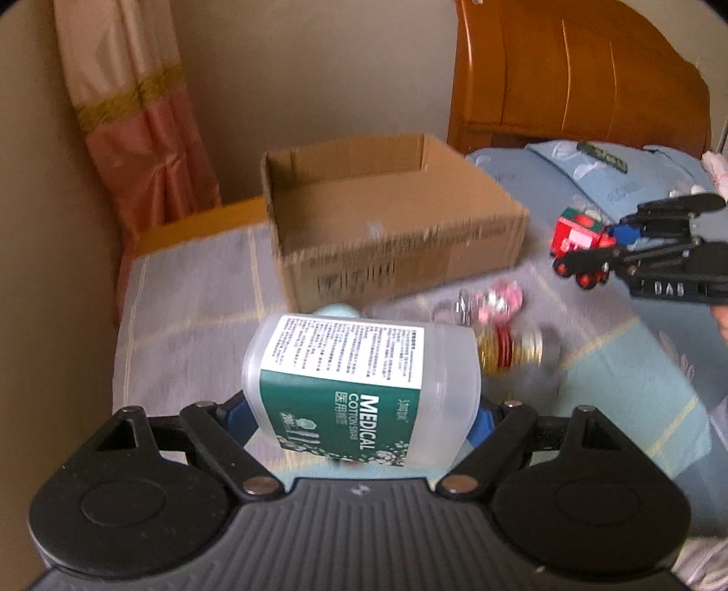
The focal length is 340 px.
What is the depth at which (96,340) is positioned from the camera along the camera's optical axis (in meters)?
0.49

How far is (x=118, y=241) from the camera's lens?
62.5cm

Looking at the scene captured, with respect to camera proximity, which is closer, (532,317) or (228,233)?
(532,317)

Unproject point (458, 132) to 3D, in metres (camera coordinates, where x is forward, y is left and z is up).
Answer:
(0.819, -0.272, 0.477)

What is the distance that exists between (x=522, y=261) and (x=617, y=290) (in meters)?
0.14

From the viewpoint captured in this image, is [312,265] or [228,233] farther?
[228,233]

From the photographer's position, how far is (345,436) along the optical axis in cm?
11.4

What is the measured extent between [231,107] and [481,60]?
0.68 metres

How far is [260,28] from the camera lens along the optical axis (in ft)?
2.05

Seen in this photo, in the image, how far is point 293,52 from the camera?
0.70 metres

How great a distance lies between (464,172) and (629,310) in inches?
10.86

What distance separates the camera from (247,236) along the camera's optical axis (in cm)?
40.0

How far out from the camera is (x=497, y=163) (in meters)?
0.77

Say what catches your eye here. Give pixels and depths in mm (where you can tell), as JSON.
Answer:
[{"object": "wooden headboard", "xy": [569, 77], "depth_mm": 708}, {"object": "open cardboard box", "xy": [387, 228]}, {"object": "pink keychain", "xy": [497, 298], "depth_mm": 300}, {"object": "green label", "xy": [360, 386], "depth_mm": 103}, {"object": "red band", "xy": [504, 349]}]

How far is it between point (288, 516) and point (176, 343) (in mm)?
289

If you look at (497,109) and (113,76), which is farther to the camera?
(497,109)

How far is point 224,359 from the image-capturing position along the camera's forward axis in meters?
0.28

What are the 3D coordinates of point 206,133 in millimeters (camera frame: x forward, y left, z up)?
(797, 432, 484)
